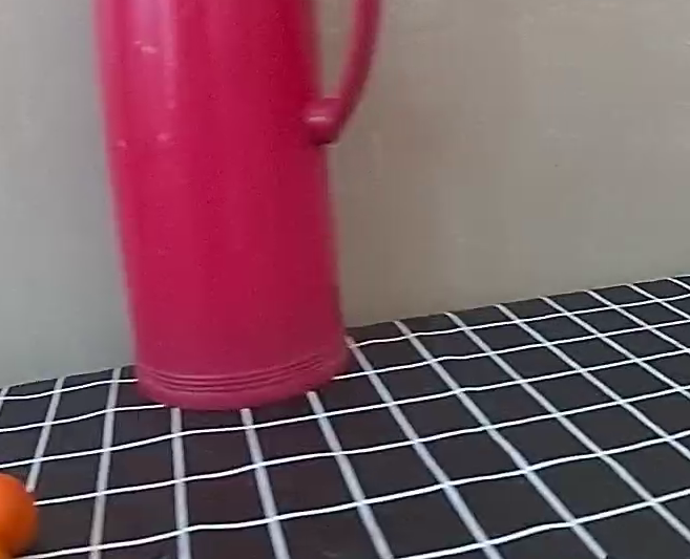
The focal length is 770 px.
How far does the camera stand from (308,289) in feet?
1.45

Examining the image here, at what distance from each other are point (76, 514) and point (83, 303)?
0.22 meters

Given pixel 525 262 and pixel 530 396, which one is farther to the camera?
pixel 525 262

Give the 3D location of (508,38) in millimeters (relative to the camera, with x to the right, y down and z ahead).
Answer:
(117, -179, 547)

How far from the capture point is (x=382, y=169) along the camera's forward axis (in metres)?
0.55

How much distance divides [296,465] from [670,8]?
46.7cm

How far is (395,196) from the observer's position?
0.56m

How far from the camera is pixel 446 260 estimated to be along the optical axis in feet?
1.88

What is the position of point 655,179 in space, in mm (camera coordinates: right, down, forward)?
(249, -85, 597)

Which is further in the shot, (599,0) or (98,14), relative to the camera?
(599,0)

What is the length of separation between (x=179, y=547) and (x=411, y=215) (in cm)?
32.4

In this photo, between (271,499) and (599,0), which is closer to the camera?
(271,499)

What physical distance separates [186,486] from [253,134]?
0.602ft

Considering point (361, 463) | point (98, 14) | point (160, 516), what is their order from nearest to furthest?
1. point (160, 516)
2. point (361, 463)
3. point (98, 14)

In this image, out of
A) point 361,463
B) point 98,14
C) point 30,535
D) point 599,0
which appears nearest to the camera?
point 30,535

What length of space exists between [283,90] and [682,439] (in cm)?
27.1

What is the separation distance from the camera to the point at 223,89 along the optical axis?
401 mm

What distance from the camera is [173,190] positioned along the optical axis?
41.5 cm

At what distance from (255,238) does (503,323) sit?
0.19m

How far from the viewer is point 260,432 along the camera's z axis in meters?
0.40

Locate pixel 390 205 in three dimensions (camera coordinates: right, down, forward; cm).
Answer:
(3.2, -5.3, 55.6)

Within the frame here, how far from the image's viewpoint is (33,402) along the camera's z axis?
46.0 cm

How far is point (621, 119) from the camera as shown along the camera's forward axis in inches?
22.82
